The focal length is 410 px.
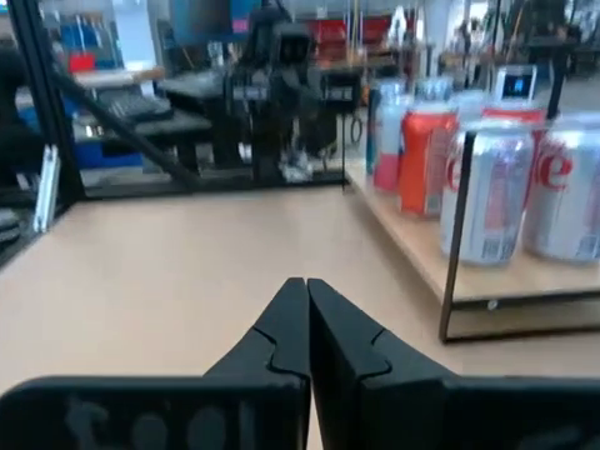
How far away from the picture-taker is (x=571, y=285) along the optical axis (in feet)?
1.169

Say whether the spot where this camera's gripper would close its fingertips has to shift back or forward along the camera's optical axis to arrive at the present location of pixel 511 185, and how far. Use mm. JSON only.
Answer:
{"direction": "forward", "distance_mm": 245}

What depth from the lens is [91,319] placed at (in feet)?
1.297

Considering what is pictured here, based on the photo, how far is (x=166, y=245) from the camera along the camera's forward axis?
0.554 m

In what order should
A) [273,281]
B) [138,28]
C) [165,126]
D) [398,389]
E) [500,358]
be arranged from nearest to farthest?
[398,389], [500,358], [273,281], [165,126], [138,28]

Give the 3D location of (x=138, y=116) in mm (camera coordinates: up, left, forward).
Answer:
(341, 513, 1232)

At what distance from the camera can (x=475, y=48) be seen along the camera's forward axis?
443.6 cm

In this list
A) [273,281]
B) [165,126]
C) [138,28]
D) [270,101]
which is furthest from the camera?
[138,28]

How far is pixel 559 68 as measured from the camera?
4403 mm

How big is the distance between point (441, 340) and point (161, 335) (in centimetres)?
25.4

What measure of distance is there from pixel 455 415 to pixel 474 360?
13.46 inches

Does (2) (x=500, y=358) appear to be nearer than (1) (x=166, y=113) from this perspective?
Yes

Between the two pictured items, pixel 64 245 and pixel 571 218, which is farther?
pixel 64 245

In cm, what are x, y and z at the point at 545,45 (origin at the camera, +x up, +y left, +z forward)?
(187.5, -255.1, 438.9)

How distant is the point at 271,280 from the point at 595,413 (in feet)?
1.419

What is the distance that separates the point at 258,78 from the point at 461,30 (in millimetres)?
4677

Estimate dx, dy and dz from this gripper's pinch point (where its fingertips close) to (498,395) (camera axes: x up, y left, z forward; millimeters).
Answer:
(5, -15, -75)

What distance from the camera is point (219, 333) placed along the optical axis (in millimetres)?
373

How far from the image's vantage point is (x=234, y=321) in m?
0.389

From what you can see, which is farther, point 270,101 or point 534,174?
point 270,101

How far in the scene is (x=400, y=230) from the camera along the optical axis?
46.7 cm

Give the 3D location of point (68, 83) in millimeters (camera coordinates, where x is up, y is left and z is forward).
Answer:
(240, 392, 647)

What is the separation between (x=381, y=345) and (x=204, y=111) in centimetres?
126.8

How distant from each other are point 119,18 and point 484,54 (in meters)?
3.675

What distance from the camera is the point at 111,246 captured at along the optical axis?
55.5 cm

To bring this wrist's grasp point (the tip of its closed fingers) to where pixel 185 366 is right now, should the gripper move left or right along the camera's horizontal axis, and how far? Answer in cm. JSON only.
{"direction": "left", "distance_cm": 9.9}

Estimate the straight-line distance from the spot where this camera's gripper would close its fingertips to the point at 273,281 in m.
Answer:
0.354
